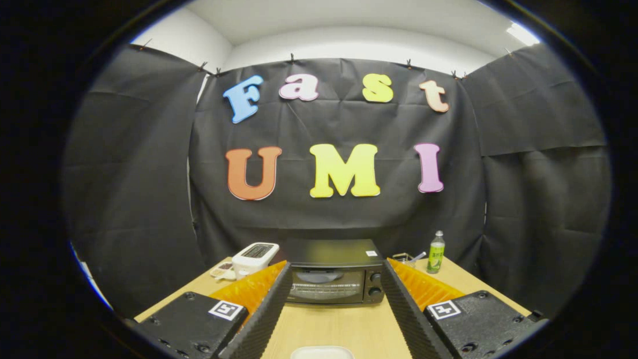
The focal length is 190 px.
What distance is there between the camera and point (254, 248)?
0.63 meters

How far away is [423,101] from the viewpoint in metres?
1.00

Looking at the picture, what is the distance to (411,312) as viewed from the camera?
0.06m

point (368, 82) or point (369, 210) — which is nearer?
point (369, 210)

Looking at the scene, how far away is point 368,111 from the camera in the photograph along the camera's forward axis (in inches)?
39.76

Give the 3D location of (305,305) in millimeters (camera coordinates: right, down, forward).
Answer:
(-53, 430, 450)

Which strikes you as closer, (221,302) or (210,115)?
(221,302)

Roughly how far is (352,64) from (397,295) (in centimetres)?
143.7

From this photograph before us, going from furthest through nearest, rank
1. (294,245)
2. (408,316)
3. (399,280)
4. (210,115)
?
(210,115)
(294,245)
(399,280)
(408,316)

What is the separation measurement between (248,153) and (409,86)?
113.5cm

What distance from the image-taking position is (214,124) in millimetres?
1010

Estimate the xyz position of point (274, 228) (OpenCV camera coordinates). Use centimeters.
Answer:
(-22.6, 27.5, 89.0)

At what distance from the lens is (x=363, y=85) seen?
104.6 cm

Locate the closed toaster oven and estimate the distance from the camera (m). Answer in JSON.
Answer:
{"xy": [333, 279], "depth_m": 0.438}

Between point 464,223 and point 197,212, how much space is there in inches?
62.31

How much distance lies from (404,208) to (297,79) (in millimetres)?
1103

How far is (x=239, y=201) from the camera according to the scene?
3.036ft

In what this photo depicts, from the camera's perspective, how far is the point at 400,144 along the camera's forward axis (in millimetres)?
967

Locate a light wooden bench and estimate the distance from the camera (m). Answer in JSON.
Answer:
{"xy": [339, 325], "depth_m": 0.342}

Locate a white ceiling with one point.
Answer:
[339,14]
